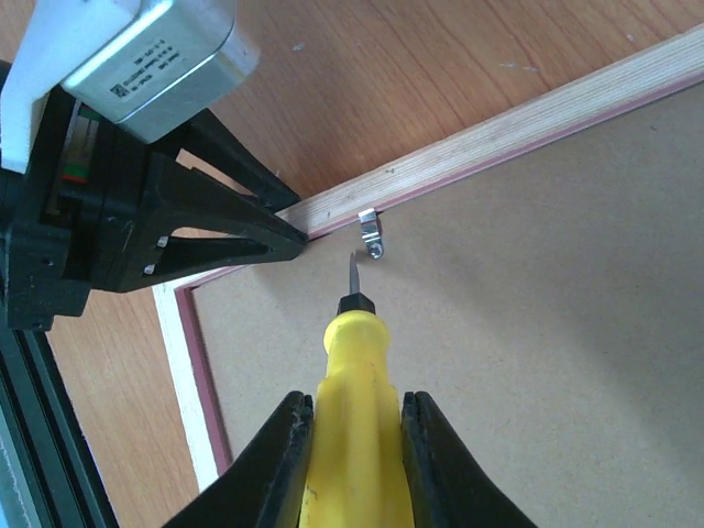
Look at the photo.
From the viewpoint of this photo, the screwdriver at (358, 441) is 8.7 centimetres away.
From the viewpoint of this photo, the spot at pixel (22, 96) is 9.9 centimetres away.
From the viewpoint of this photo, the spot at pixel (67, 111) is 12.4 centimetres away.
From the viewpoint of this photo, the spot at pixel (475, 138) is 17.8 centimetres away.
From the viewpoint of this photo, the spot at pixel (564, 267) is 16.5 centimetres away.
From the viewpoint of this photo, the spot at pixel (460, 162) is 17.9 centimetres away.
